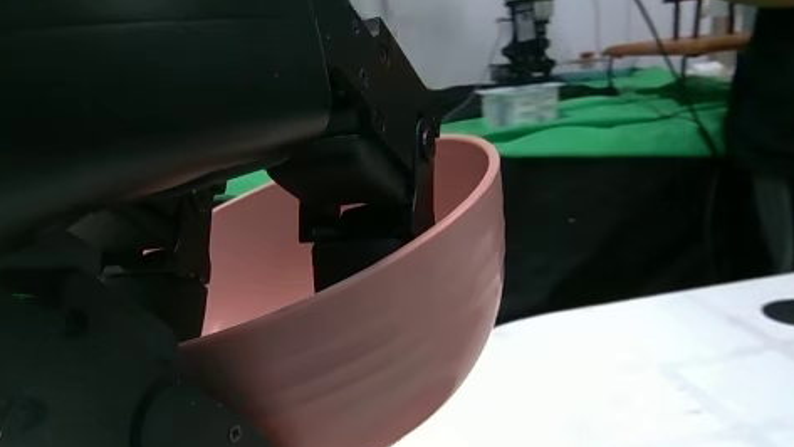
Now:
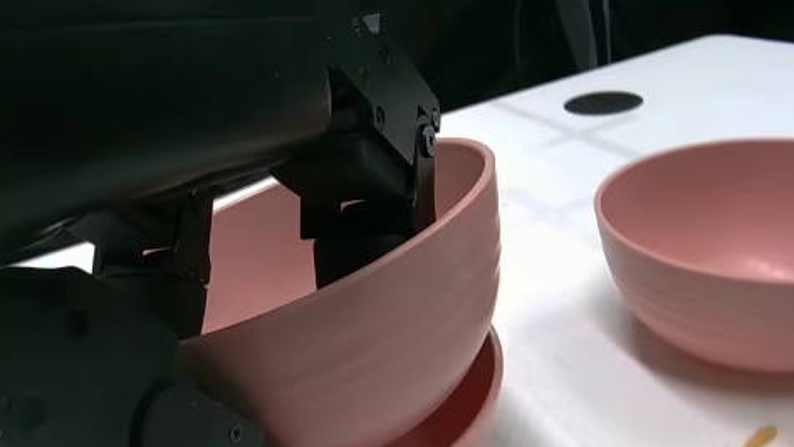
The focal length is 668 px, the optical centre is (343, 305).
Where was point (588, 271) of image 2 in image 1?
out of view
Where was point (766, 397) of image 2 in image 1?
out of view
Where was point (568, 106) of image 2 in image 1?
[765, 311]
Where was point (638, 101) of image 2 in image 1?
out of view
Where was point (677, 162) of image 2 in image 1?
out of view
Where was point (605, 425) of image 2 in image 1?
out of view
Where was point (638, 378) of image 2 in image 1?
out of view
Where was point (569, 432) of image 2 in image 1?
out of view
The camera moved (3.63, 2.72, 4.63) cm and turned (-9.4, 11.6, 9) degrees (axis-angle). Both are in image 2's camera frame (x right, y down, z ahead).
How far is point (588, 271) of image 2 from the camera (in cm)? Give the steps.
Same point in image 1: out of view, so can't triangulate
Depth by eye ≈ 32.7 cm
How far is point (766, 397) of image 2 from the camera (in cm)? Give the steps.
Same point in image 1: out of view, so can't triangulate
Depth by eye ≈ 23.8 cm
